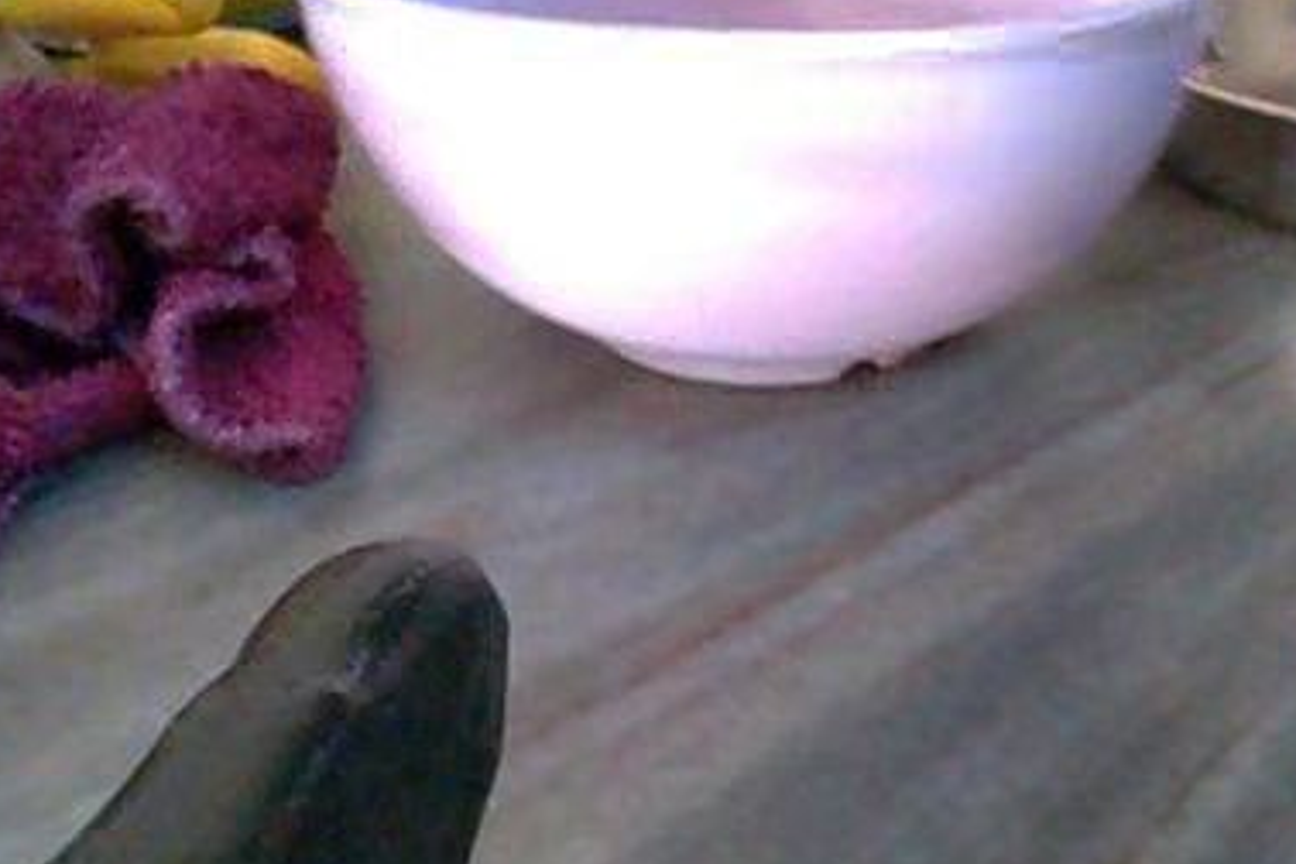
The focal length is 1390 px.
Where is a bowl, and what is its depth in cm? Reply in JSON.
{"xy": [766, 111], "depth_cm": 15.8}
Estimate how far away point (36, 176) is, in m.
0.205
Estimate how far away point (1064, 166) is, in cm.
18.1
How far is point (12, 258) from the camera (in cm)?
19.2
